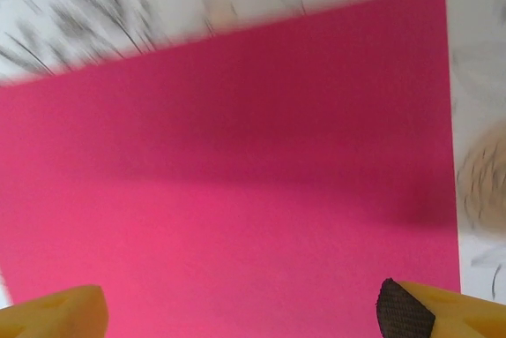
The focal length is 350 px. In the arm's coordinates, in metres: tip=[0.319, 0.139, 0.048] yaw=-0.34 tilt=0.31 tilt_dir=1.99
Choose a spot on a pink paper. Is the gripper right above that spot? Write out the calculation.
Pink paper: at (241, 181)
Spot straight below the gripper: (263, 243)
Error right in the picture ≈ -0.008 m
Error up in the picture ≈ 0.024 m
Picture right, in the arm's axes = (cos(yaw), sin(yaw)) = (cos(-0.34), sin(-0.34)) = (0.943, -0.333)
Picture up, in the arm's axes = (-sin(yaw), cos(yaw)) = (0.333, 0.943)
Move = error right × picture right + error up × picture up = -0.008 × (0.943, -0.333) + 0.024 × (0.333, 0.943) = (0.000, 0.025) m
Target = tip + move = (0.319, 0.139) + (0.000, 0.025) = (0.319, 0.164) m
Distance to move = √(0.000² + 0.025²) = 0.025 m
Lined up (within 0.02 m)? 0.025 ≥ 0.02, so no
